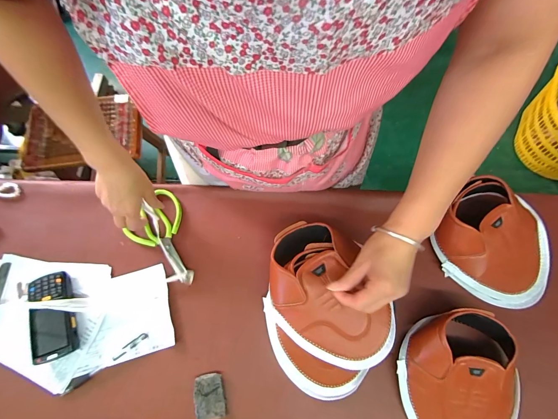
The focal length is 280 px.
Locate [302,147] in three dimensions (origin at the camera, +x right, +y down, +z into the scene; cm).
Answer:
(3.2, -8.2, 37.2)

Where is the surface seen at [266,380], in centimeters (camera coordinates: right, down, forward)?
(-2.1, 29.7, 46.4)

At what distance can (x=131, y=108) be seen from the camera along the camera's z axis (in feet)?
2.975

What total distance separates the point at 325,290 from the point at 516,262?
0.373 m

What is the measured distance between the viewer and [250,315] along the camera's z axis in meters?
0.497

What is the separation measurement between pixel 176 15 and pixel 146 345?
0.504 metres

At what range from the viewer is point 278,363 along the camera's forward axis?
0.469 metres

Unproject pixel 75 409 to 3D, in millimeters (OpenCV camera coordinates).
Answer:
(-344, 340, 450)

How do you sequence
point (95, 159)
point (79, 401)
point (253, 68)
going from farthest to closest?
point (79, 401) → point (95, 159) → point (253, 68)

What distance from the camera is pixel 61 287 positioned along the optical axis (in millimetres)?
491

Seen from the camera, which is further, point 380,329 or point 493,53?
point 380,329

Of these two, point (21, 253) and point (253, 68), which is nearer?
point (253, 68)

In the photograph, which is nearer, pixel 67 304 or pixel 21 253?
pixel 67 304

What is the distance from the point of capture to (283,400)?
0.459 m

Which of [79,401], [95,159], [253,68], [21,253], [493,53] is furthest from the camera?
[21,253]

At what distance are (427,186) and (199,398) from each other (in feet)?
1.569

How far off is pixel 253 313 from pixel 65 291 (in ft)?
1.134

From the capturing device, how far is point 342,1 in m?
0.141

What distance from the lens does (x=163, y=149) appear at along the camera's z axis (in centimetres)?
119.8

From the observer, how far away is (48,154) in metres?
0.847

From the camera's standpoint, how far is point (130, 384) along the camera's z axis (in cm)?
46.1

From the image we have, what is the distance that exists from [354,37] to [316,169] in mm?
232

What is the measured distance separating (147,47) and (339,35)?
0.118m
